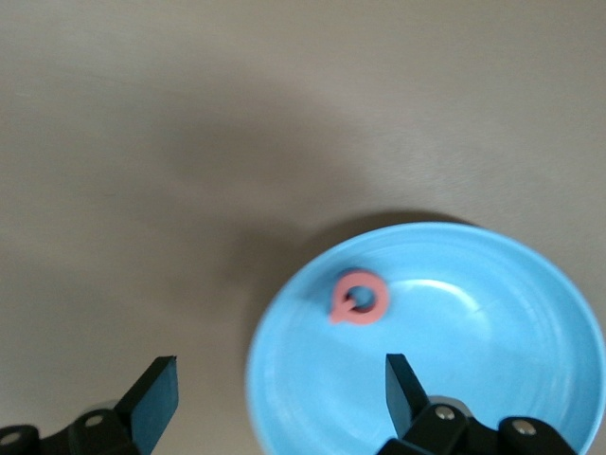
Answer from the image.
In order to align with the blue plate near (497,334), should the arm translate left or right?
Right.
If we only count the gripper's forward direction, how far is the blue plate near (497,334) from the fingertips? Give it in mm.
~49 millimeters.
